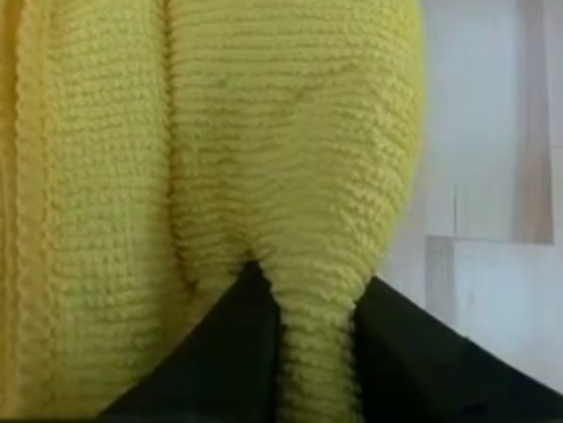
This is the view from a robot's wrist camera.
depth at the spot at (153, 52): 4 inches.
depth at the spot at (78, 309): 4 inches.
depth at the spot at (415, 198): 6 inches.
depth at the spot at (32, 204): 4 inches.
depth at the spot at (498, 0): 7 inches.
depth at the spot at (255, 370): 3 inches.
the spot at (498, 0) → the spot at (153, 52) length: 4 inches.
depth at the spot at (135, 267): 4 inches.
